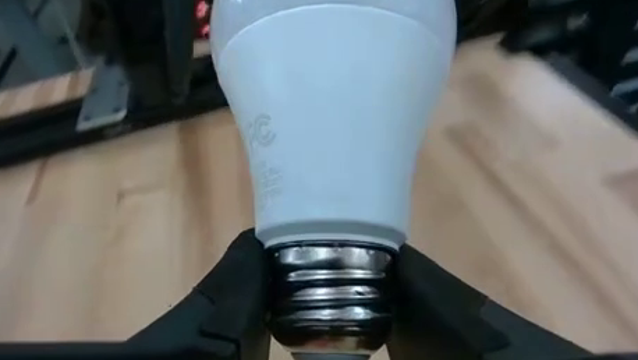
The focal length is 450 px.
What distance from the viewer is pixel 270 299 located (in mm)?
89

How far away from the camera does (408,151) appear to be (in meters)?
0.10

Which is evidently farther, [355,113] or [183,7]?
[183,7]

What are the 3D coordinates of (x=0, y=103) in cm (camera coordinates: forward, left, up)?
(55.2, 41.3, 9.9)

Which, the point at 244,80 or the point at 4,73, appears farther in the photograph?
the point at 4,73

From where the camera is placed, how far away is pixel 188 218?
35.5 centimetres

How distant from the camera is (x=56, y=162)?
1.430ft

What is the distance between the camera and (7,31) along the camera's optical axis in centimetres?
171.3

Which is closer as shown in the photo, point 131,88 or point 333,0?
point 333,0

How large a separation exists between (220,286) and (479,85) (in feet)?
1.32

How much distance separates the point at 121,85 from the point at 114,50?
0.316 ft

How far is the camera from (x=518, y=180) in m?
0.34

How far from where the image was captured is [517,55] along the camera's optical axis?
455 millimetres

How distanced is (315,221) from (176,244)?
272mm

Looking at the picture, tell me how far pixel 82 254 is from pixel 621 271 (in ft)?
1.21

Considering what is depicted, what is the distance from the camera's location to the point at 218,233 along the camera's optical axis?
1.112 ft

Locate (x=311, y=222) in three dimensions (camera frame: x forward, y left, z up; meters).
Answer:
(0.090, 0.002, -0.009)

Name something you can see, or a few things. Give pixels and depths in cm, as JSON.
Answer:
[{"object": "white lightbulb", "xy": [330, 80], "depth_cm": 9.8}]
